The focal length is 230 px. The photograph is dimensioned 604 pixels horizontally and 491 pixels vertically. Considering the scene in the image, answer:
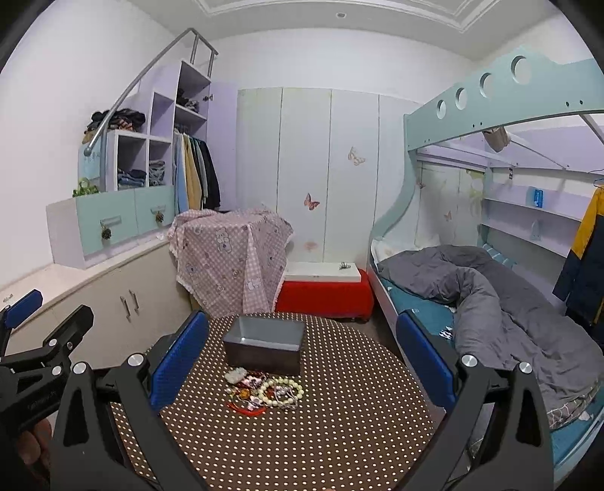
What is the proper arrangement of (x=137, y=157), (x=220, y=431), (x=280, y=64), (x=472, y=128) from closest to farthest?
(x=220, y=431) < (x=472, y=128) < (x=137, y=157) < (x=280, y=64)

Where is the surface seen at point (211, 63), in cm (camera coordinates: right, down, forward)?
(-75.7, -154.3, 140.8)

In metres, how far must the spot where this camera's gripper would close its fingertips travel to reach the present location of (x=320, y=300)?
1.536

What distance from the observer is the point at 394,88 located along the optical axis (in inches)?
58.98

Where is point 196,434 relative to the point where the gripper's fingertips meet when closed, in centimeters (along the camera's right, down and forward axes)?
(-15.4, 23.8, 10.2)

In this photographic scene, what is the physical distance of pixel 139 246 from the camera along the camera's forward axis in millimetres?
958

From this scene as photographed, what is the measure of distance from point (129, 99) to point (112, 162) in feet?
1.686

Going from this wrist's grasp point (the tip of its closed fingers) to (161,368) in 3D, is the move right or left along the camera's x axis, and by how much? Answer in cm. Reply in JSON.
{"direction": "left", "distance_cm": 5.1}

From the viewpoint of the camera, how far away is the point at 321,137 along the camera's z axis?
1.658 m

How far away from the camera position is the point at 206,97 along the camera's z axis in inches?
59.08

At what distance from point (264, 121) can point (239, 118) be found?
8.44 inches

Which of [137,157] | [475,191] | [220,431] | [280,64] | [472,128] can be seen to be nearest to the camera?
[220,431]

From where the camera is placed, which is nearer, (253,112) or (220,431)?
(220,431)

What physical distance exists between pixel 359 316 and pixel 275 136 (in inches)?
59.64

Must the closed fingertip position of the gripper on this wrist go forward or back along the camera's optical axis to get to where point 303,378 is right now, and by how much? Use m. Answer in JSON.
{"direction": "forward", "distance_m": 0.245}

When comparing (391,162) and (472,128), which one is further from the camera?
(391,162)

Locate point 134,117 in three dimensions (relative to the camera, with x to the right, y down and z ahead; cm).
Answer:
(-84.8, -65.7, 82.1)

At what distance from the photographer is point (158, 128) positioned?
1131 mm

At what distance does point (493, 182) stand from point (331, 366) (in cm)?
216.5

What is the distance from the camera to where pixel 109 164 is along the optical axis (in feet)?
2.420

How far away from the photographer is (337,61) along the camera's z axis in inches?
57.85

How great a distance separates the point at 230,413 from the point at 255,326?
202mm

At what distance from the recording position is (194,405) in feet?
0.940

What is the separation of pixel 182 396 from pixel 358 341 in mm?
376

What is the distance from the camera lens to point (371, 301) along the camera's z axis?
161.1cm

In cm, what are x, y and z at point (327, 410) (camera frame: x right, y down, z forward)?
(4.2, 25.8, 30.0)
